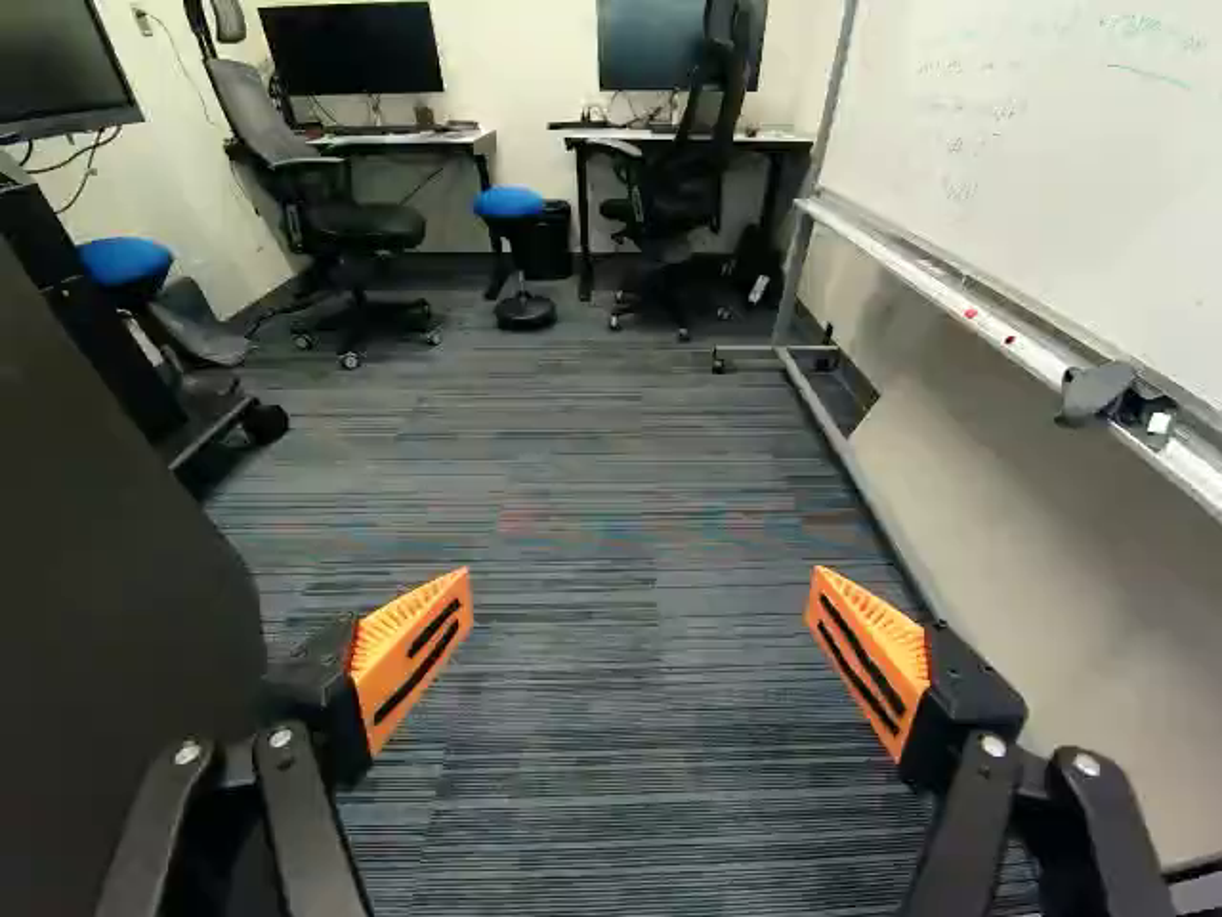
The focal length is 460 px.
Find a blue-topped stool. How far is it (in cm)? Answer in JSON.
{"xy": [510, 211], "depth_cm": 195.6}
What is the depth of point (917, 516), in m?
1.201
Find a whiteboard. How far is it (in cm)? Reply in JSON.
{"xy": [1037, 138], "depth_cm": 74.7}
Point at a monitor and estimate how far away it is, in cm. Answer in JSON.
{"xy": [333, 48], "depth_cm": 215.5}
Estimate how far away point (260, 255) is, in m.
2.405
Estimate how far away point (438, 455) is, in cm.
156.5
